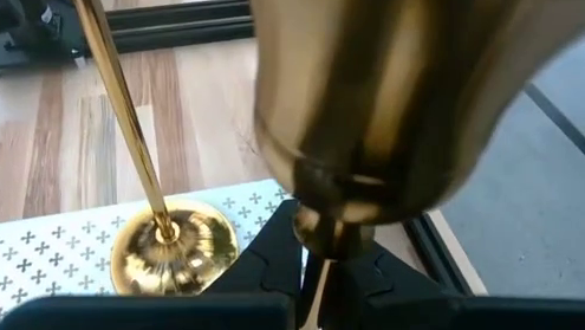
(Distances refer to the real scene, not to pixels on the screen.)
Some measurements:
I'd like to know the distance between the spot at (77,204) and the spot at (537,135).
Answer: 65.7 inches.
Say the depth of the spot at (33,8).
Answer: 16.5 inches.
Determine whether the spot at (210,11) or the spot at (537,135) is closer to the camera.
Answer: The spot at (210,11).
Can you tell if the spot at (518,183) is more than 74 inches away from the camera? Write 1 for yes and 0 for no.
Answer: 0
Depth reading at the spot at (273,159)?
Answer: 2.8 inches.
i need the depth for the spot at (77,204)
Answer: 13.8 inches.
